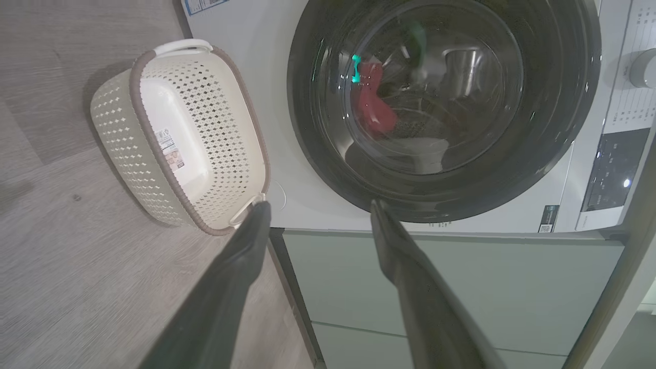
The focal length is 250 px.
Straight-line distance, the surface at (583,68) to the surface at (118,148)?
approximately 717 mm
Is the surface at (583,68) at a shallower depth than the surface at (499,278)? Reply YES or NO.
YES
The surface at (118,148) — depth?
approximately 375 mm
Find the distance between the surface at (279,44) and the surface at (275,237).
approximately 564 mm
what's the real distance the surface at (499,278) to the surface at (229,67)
approximately 793 mm
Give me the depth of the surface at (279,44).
approximately 499 mm
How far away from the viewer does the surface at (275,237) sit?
approximately 838 mm
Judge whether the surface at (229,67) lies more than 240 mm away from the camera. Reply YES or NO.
YES
